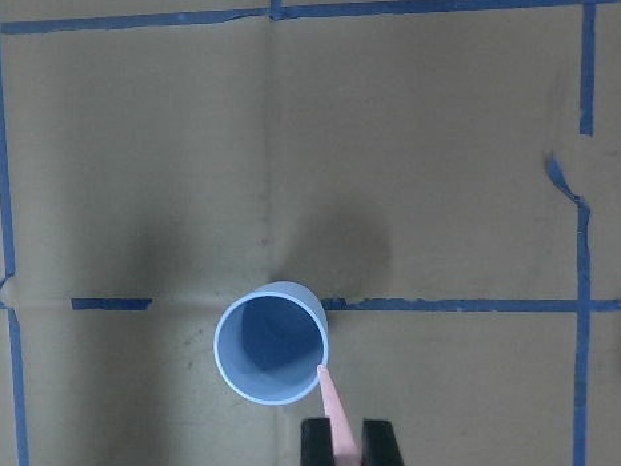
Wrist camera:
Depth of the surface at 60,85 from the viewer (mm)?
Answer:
approximately 521 mm
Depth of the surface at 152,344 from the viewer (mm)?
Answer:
approximately 537 mm
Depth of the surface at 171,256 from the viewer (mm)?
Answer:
approximately 526 mm
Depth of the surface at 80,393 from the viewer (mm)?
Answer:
approximately 550 mm
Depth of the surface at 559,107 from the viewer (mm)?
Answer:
approximately 478 mm
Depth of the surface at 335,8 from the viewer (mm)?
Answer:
approximately 489 mm
